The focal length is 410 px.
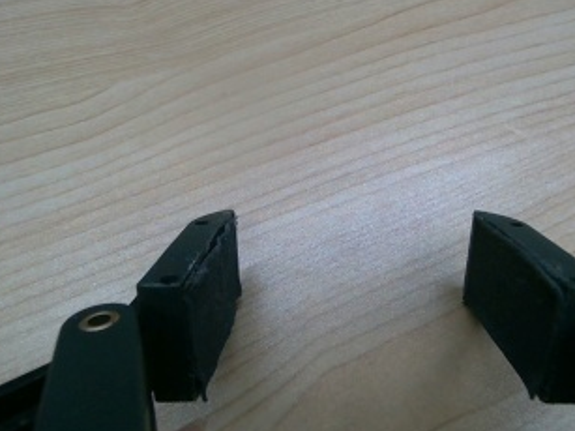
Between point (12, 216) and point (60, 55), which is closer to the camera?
point (12, 216)

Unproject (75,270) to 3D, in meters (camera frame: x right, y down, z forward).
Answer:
(-0.057, 0.015, 0.114)

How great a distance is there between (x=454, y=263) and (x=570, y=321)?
0.050 meters

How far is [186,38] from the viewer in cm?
16.3

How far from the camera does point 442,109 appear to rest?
137 millimetres

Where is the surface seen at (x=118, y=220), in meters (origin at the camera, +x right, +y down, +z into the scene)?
(-0.049, 0.001, 0.122)

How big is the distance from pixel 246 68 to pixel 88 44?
0.065 metres

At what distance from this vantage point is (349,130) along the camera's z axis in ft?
0.441

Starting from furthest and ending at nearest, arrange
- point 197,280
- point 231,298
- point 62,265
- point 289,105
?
point 289,105 > point 62,265 > point 231,298 > point 197,280

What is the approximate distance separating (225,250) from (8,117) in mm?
110

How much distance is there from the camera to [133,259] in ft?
0.377

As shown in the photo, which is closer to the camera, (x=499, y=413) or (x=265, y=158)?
(x=499, y=413)

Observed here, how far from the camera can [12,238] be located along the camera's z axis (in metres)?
0.120

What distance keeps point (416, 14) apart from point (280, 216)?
0.110 m

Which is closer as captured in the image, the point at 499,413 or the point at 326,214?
the point at 499,413

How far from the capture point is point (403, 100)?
0.140 m

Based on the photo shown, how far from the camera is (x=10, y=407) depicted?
6.4cm

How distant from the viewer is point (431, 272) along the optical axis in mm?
108

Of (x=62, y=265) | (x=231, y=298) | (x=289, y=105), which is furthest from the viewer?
(x=289, y=105)

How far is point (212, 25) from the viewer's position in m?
0.166

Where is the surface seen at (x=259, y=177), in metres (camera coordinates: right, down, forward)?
(-0.008, -0.012, 0.127)
